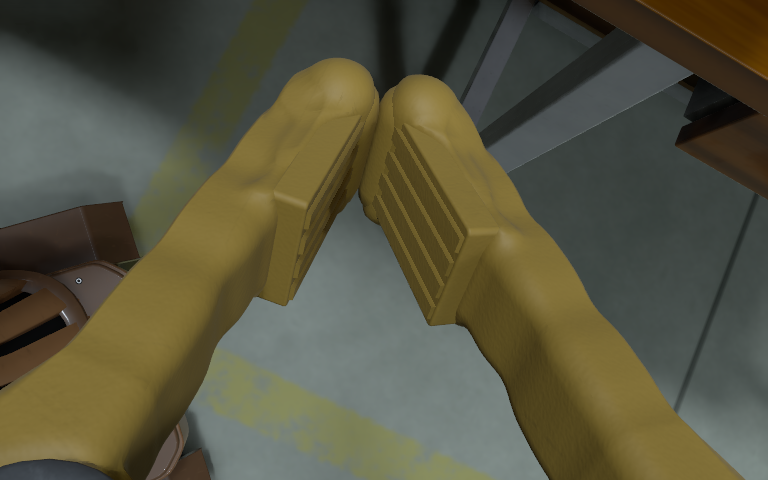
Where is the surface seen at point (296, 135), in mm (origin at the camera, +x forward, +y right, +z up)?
(107, -14, 16)

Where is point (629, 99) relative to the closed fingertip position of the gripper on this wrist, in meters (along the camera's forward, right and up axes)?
(0.343, 0.175, 0.077)

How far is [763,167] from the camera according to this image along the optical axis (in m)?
0.425

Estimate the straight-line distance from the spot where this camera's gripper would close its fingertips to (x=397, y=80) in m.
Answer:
1.075

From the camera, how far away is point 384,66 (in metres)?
1.176

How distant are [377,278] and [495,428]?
32.3 cm

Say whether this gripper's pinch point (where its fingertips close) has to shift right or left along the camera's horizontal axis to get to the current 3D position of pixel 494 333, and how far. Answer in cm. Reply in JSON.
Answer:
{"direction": "right", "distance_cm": 2.0}

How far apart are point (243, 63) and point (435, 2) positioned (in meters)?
0.359

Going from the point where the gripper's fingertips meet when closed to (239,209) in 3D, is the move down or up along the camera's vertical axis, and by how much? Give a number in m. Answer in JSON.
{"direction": "down", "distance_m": 0.018}

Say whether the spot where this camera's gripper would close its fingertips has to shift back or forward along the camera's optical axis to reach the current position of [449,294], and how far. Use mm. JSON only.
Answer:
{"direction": "back", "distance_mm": 26}

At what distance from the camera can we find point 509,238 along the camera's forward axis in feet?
0.332

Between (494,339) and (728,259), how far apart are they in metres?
1.330

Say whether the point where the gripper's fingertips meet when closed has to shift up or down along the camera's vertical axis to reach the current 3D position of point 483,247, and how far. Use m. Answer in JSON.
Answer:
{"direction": "down", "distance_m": 0.023}

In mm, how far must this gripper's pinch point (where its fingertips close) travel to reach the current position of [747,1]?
268

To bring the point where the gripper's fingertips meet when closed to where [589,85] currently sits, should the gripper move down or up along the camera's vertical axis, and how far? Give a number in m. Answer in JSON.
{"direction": "up", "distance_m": 0.088}

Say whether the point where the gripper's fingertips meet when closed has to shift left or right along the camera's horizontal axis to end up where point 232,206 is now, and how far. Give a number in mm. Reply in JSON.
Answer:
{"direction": "left", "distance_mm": 17}

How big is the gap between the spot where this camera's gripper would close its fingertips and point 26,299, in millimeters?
784

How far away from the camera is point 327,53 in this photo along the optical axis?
1.158 metres

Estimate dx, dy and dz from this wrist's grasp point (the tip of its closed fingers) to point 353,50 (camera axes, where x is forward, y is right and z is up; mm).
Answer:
(1034, -49, 303)

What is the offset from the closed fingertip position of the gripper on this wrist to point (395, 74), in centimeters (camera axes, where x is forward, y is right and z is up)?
(104.5, 2.3, 26.5)
